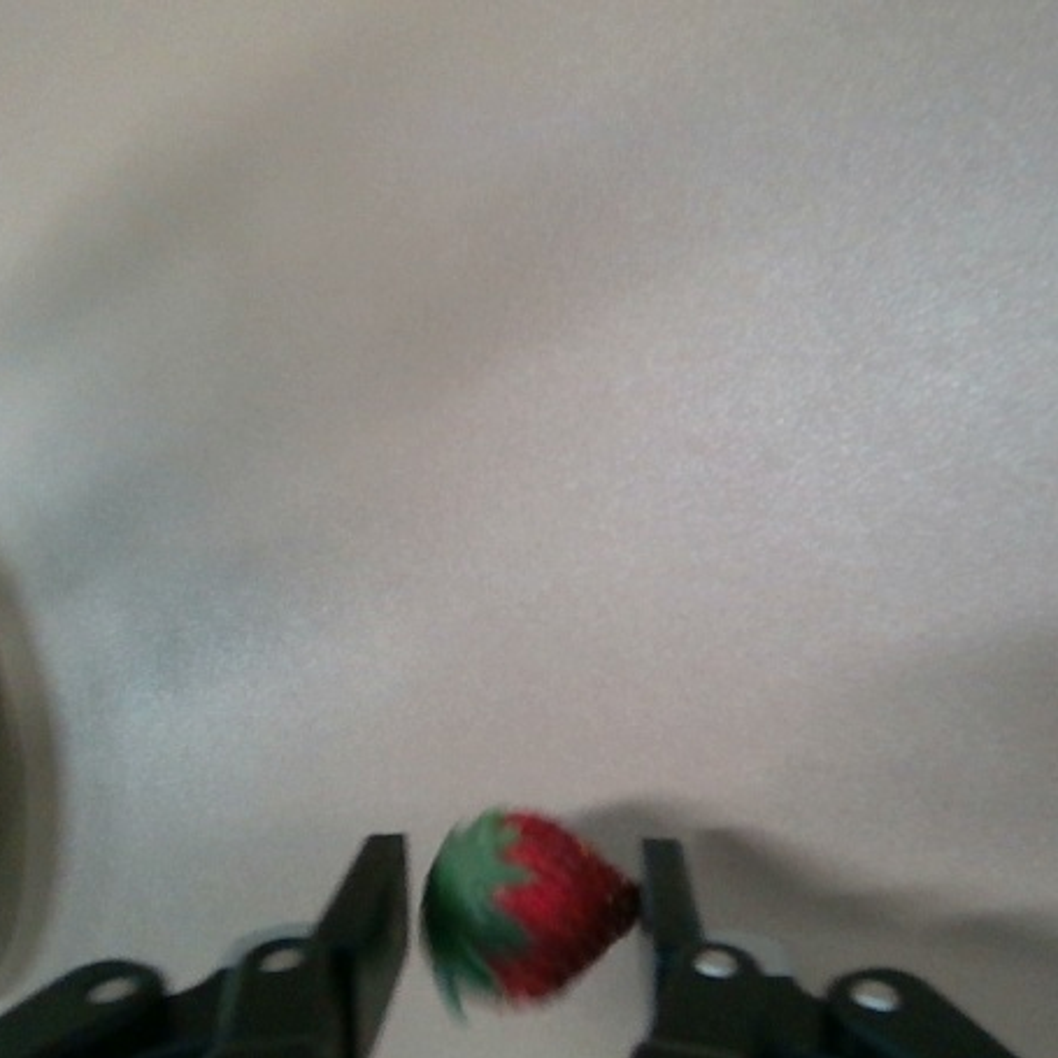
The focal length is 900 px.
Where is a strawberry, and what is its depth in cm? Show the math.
Pixel: (531, 905)
Edges: (435, 978), (582, 842)
Apparent span = sqrt((582 - 435)**2 + (978 - 842)**2) = 200 px
Real span ~ 3.1 cm
Distance = focal length * real span / apparent span = 900 * 3.1 / 200 = 13.9 cm
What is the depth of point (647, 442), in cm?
17.2
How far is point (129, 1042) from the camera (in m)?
0.106
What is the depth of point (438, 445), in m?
0.199
